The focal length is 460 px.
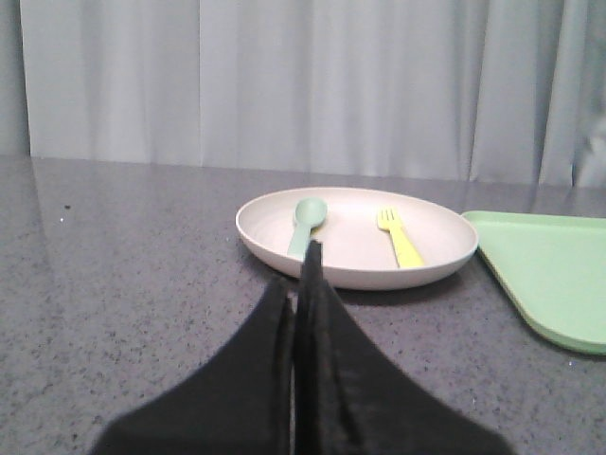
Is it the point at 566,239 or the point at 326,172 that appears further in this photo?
the point at 326,172

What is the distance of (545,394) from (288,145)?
0.566m

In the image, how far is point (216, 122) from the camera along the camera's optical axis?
758 mm

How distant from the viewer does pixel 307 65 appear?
0.722 m

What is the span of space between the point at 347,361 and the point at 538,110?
75.2cm

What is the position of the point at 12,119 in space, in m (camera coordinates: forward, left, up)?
(0.782, 0.486, 0.144)

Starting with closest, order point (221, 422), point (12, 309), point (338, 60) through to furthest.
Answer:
point (221, 422), point (12, 309), point (338, 60)

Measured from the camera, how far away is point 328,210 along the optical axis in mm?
533

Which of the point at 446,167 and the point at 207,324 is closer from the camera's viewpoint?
the point at 207,324

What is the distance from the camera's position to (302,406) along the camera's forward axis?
9.5 cm

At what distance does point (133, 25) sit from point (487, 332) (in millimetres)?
666

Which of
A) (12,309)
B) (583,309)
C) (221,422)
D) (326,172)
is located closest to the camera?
(221,422)

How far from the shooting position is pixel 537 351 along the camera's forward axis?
0.305m

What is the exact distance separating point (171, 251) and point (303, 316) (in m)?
0.350

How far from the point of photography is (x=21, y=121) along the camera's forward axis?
30.84 inches

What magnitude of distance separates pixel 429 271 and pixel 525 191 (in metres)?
0.444

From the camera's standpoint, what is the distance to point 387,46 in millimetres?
704

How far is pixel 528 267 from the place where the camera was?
429mm

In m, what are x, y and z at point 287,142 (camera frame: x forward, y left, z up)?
(0.764, 0.027, 0.105)

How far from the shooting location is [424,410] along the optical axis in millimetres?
65

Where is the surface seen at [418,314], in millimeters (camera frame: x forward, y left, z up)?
(345, -85, -80)

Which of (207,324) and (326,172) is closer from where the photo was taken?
(207,324)

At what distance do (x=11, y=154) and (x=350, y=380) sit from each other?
0.900m
